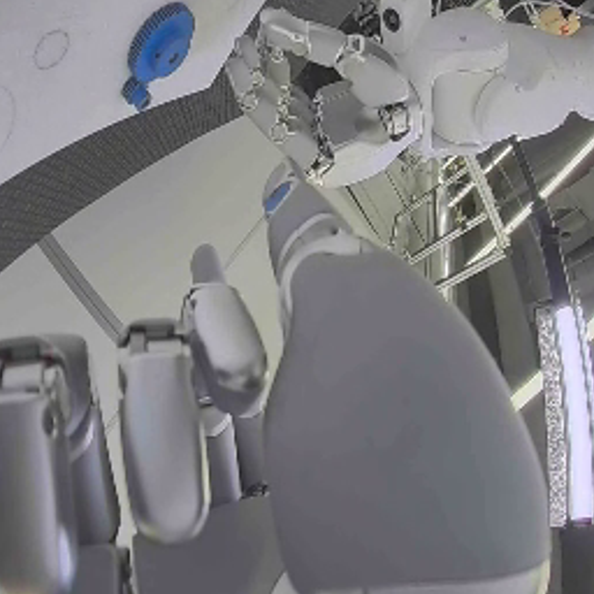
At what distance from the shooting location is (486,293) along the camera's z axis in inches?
92.98

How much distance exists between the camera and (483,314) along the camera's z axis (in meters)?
2.289

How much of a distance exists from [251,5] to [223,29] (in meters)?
0.038

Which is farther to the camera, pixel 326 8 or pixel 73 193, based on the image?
pixel 326 8

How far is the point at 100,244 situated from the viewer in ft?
3.214

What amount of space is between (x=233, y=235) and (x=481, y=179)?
1035mm

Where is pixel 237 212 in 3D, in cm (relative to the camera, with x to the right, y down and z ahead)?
(-25.5, -29.4, 131.7)

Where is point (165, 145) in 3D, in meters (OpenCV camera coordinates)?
(-0.195, -0.183, 0.422)

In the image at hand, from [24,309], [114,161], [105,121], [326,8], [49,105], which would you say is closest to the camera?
[49,105]

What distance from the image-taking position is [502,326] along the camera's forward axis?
2142 mm

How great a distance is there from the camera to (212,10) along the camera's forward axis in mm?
238

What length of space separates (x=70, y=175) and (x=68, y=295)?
2.782ft

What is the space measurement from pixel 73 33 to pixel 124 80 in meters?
0.079

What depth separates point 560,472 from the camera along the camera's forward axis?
41.9cm

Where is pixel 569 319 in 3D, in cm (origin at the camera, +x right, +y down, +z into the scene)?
(57.8, 3.3, 51.3)

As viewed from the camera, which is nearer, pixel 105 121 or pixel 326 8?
pixel 105 121

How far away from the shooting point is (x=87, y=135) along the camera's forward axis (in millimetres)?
232

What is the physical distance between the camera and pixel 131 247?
1.049m

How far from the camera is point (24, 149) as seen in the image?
16.7 centimetres

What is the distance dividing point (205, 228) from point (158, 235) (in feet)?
0.636

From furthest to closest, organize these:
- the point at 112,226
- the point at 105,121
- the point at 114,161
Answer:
the point at 112,226 > the point at 114,161 > the point at 105,121

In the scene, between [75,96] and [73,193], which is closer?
[75,96]

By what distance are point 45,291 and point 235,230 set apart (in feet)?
2.521
